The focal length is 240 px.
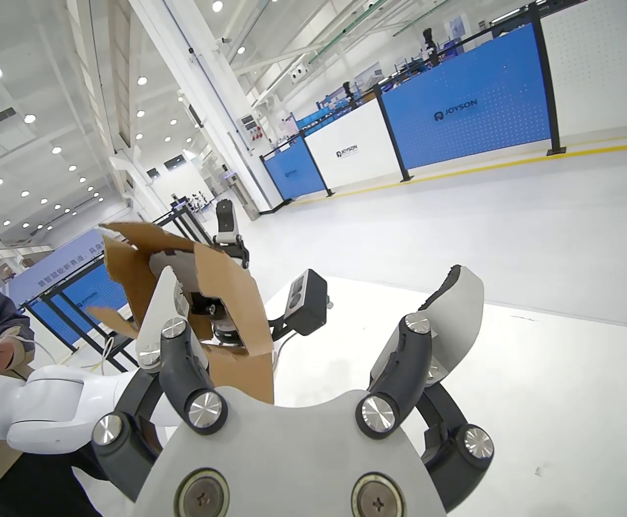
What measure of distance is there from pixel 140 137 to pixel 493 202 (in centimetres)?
701.2

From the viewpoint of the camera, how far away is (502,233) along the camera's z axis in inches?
57.65

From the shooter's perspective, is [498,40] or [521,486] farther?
[498,40]

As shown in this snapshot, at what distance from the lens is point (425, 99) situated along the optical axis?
236.8cm

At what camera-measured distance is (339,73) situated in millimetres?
4972

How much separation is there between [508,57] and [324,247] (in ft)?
7.775

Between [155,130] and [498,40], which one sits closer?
[498,40]

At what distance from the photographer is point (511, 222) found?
1497 millimetres

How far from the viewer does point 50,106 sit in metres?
4.427

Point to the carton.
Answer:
(229,294)

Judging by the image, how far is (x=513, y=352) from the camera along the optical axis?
1.106 ft

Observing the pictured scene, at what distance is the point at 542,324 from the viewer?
0.343 m

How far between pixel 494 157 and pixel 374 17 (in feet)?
13.948

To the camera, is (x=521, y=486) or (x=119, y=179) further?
(x=119, y=179)

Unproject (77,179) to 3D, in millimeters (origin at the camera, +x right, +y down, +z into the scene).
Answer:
(-5531, -1965, 5798)

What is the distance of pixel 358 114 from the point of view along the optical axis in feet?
9.636

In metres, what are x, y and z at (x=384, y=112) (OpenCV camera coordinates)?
(1.032, -1.725, 2.724)

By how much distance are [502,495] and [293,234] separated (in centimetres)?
323.0
